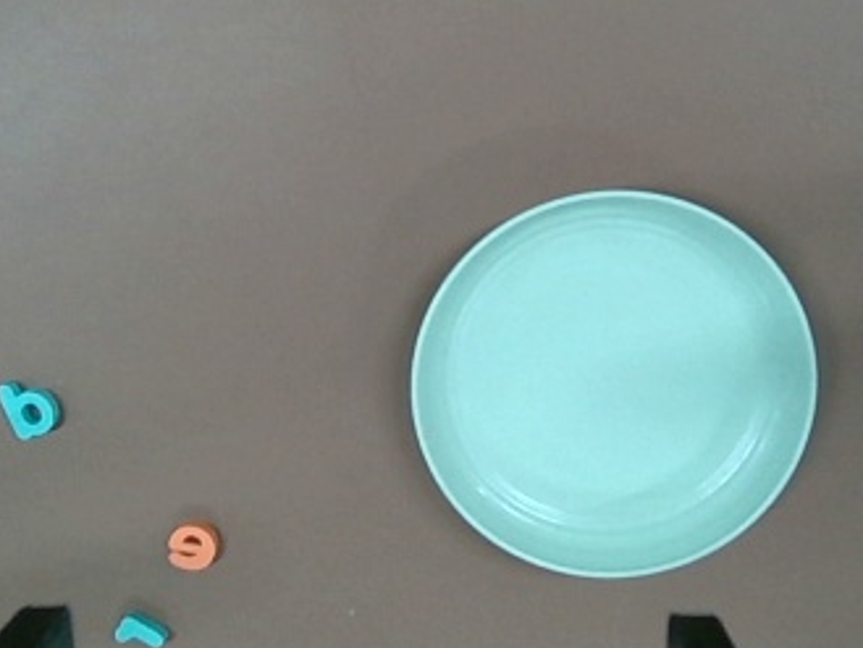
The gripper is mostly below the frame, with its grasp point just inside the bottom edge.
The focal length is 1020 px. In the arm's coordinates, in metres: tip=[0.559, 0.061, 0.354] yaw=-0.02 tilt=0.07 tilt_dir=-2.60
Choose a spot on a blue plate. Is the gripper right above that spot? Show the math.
Blue plate: pixel (617, 379)
Spot straight below the gripper: (460, 281)
Offset right in the image ≈ 0.079 m
Offset up in the image ≈ -0.054 m
Image right, in the arm's axes = (cos(yaw), sin(yaw)) = (cos(-0.02), sin(-0.02)) = (1.000, -0.020)
Image up, in the arm's axes = (-sin(yaw), cos(yaw)) = (0.020, 1.000)
Move = offset right × image right + offset up × image up = 0.079 × (1.000, -0.020) + (-0.054) × (0.020, 1.000) = (0.078, -0.056) m
New position = tip + move = (0.559, 0.061) + (0.078, -0.056) = (0.637, 0.005) m
Distance to move = √(0.078² + (-0.056)²) = 0.096 m
Lined up (within 0.02 m)? 0.096 ≥ 0.02, so no
